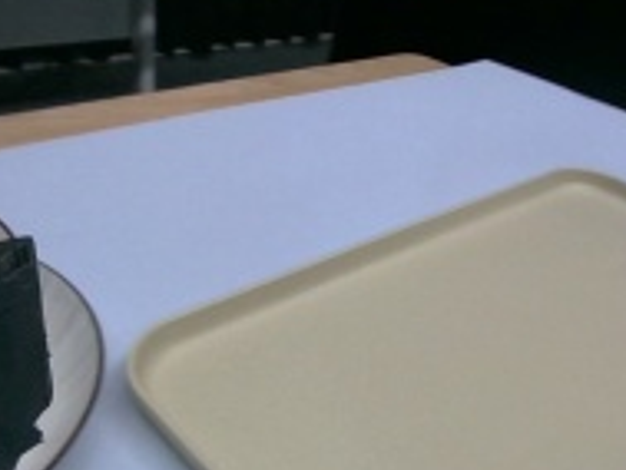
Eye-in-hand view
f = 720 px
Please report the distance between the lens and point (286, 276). About 14 in.
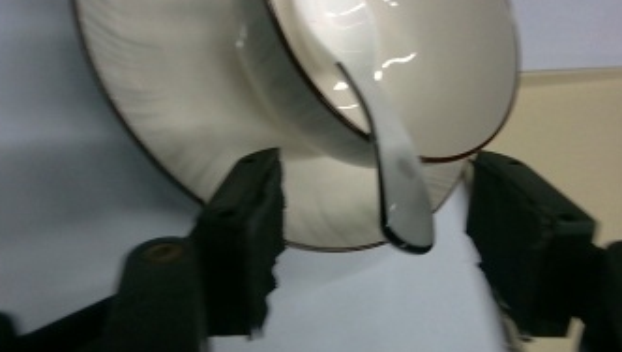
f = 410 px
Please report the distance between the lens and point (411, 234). About 4 in.
